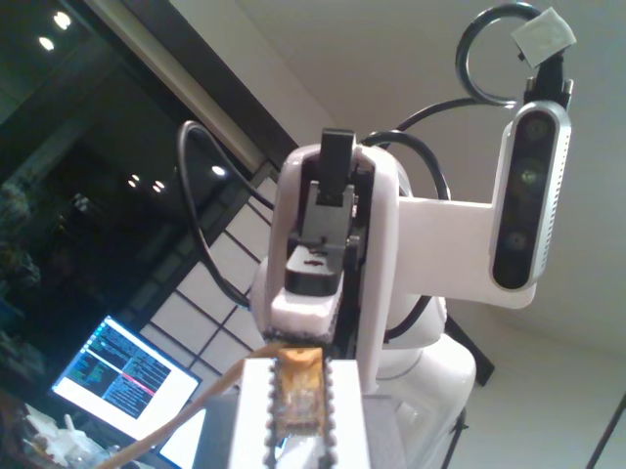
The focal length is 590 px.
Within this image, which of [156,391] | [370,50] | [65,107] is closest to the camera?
[156,391]

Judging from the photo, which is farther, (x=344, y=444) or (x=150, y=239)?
(x=150, y=239)

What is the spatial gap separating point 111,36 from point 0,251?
1.09 meters

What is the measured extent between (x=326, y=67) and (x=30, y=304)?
159.6cm

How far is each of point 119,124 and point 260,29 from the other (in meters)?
0.79

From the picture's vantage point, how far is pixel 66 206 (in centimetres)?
264.9

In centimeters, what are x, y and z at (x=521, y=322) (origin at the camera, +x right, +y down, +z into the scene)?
(121.6, 49.2, 351.4)

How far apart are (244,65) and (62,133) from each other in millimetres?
861

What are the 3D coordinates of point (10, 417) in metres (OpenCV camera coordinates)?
(-0.815, 0.480, 1.614)

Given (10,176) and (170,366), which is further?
(10,176)

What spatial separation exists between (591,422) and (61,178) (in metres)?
2.77

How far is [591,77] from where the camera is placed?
1.83 meters

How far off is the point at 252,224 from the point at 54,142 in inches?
37.75

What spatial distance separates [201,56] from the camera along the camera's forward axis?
265.9 centimetres

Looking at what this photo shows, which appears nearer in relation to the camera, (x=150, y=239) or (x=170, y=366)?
(x=170, y=366)

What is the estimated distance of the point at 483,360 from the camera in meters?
3.53

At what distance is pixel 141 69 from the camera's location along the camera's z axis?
2830 millimetres

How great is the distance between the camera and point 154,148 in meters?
2.87

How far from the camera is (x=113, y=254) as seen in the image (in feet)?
8.92

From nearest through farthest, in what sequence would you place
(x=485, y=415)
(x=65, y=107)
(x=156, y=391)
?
(x=156, y=391)
(x=65, y=107)
(x=485, y=415)

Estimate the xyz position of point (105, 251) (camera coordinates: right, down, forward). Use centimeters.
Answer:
(-94.0, 5.7, 269.8)

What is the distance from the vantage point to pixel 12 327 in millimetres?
2449

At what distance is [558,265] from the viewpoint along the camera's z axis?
9.138 feet
